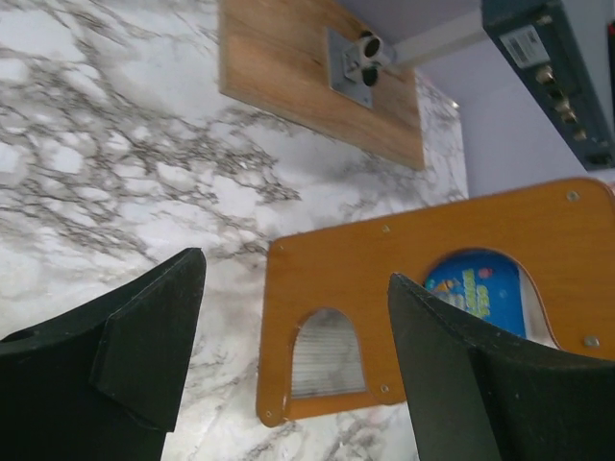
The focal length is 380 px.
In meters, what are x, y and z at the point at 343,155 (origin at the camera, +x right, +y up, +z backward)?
(0.049, 0.117, -0.552)

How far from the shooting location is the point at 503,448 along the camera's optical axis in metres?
0.065

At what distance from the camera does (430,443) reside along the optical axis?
0.097m

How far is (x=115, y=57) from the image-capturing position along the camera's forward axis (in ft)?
1.083

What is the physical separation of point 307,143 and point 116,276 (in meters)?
0.291

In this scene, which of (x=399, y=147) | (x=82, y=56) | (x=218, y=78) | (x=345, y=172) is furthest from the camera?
(x=399, y=147)

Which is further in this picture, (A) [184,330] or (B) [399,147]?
(B) [399,147]

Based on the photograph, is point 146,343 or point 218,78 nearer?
point 146,343

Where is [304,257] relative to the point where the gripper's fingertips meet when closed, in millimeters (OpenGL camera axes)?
(0, -4, -230)

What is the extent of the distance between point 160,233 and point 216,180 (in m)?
0.084

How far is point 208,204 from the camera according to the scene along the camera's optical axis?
37.7 cm

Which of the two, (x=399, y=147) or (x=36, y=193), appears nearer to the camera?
(x=36, y=193)

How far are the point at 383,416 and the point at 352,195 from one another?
12.62 inches

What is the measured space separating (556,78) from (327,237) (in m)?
0.228

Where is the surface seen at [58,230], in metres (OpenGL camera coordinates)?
(-0.189, 0.003, -0.280)

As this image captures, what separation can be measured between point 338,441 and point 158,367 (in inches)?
16.79

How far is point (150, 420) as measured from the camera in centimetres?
9.8

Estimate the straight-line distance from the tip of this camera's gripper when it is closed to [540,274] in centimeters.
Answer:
16.9

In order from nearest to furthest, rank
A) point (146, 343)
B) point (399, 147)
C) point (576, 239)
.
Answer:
1. point (146, 343)
2. point (576, 239)
3. point (399, 147)

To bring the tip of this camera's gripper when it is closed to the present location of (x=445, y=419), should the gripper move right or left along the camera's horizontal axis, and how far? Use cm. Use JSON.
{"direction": "right", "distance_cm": 3.7}

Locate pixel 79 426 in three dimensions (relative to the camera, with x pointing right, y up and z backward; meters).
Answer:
(-0.043, -0.036, -0.070)

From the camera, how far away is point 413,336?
0.111 m

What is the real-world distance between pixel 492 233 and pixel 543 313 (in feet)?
0.194

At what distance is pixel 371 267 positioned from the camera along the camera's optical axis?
319 mm

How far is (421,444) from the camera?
105mm

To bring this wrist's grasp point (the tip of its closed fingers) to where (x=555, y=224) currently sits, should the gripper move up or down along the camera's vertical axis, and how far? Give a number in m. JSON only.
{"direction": "up", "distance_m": 0.025}

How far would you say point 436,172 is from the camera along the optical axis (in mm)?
778
